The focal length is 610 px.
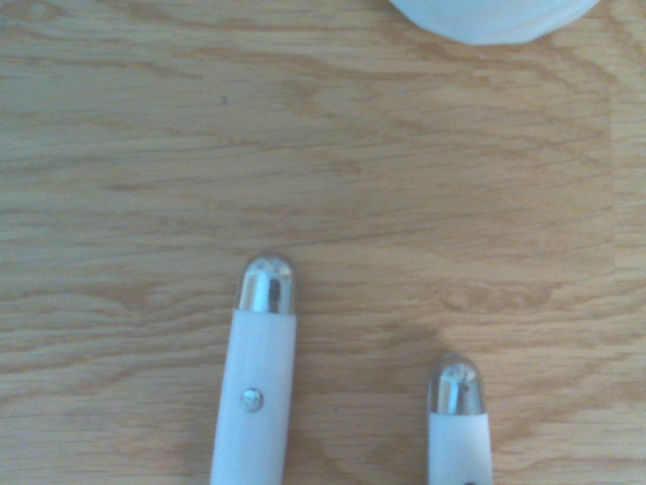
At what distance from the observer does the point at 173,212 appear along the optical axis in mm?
152

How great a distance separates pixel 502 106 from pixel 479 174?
1.8 cm

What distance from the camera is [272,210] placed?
0.153 metres

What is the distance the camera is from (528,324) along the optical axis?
15.2cm

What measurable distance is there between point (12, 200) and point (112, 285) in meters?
0.032

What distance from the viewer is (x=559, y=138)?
0.156m

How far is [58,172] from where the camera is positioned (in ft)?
0.499

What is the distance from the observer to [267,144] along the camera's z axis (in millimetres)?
154

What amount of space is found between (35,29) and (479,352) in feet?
0.449

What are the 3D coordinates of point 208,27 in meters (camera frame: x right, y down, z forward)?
(-0.029, -0.053, 0.156)

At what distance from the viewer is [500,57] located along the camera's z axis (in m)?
0.157

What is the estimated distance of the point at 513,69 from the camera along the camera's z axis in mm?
157

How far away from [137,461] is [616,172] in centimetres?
13.7

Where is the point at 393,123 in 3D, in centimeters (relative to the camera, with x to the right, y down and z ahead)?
(1.7, -2.9, 15.5)

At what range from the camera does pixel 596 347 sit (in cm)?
15.2

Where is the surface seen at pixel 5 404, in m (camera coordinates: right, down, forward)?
(-0.076, 0.040, 0.147)

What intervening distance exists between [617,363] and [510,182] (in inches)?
2.02

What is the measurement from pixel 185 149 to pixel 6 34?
0.053m
